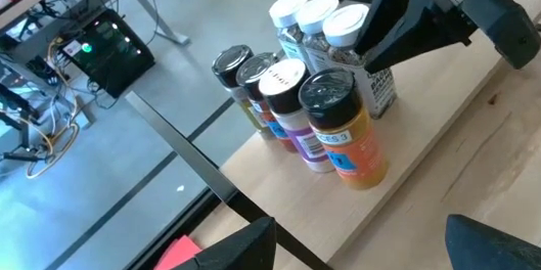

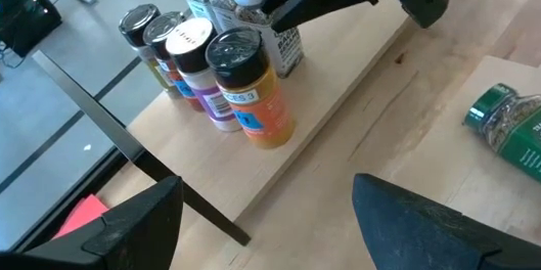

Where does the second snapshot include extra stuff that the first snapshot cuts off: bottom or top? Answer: bottom
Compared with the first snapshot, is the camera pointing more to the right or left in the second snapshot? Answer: right
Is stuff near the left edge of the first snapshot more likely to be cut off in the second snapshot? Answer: yes
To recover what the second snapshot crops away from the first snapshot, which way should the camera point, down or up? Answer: up
